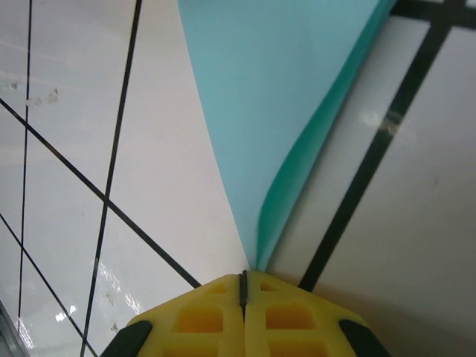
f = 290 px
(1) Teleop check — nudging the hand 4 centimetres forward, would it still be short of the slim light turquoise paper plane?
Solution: No
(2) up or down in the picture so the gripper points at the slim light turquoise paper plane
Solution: Up
